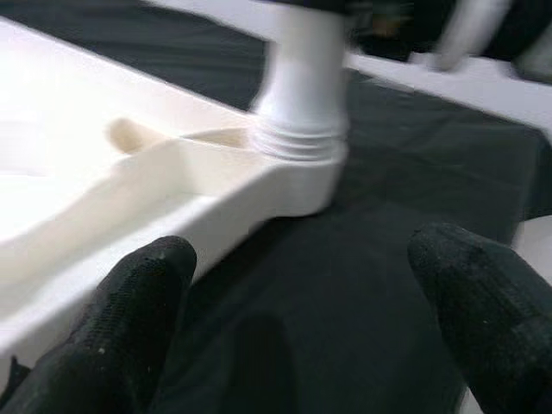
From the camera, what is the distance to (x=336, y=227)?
20.7 cm

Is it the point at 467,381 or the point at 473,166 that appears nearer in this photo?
the point at 467,381

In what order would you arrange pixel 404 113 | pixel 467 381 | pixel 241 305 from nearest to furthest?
1. pixel 467 381
2. pixel 241 305
3. pixel 404 113

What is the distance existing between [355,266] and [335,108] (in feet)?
0.265

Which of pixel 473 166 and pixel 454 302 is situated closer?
pixel 454 302

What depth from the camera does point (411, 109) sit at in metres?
0.408

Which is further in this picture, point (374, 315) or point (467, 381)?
point (374, 315)

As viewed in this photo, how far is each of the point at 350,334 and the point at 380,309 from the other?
0.021m

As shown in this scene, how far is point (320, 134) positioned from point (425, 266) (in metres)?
0.096

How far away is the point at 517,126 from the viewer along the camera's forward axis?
412 millimetres

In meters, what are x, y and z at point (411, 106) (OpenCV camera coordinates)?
(0.157, -0.117, 0.417)

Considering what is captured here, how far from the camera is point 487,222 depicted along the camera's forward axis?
0.234 m

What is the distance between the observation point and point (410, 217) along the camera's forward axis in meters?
0.225

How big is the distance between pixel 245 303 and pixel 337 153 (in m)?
0.088

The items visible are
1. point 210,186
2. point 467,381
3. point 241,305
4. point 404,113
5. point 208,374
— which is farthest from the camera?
point 404,113

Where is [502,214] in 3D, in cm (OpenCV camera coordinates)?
(15.6, 0.6, 24.6)

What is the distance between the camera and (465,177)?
282 mm

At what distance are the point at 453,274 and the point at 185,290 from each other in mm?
65

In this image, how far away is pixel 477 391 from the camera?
7.0cm

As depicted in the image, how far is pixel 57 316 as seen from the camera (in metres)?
0.100

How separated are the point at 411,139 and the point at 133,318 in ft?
1.040

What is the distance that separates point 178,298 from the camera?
0.086 m

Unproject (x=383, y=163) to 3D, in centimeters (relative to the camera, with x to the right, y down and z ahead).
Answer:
(8.4, -3.4, 28.3)
